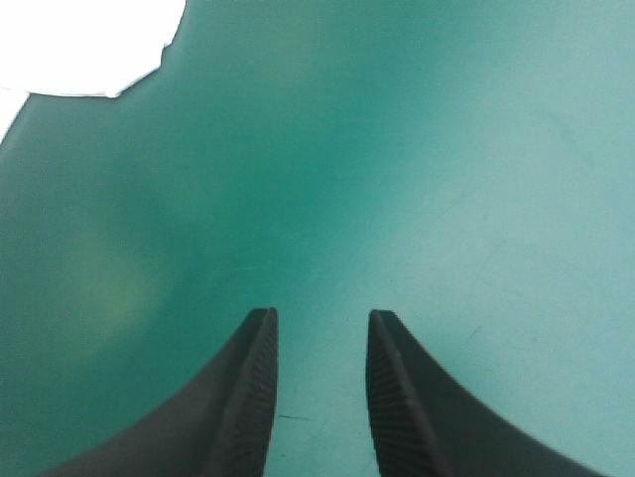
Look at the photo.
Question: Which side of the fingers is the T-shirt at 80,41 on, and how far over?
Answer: Left: 221 mm.

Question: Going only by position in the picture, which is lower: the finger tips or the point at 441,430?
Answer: The point at 441,430.

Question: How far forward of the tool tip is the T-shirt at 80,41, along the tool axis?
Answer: 383 mm.

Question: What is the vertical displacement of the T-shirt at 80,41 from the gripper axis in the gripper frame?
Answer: Up: 62 mm.

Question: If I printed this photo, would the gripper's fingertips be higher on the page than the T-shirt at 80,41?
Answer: No.

